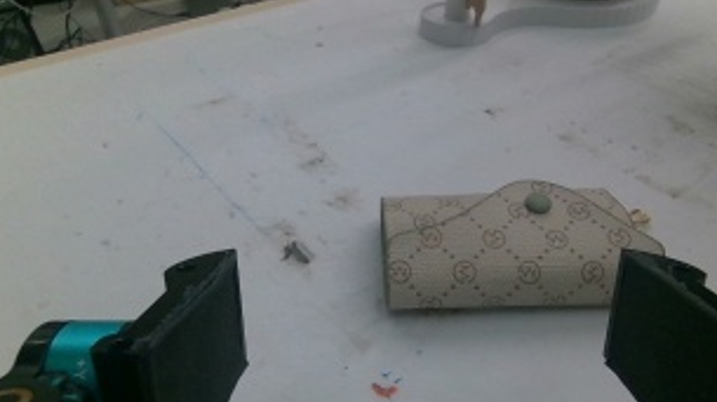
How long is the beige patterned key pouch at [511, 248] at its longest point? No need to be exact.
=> 4 in.
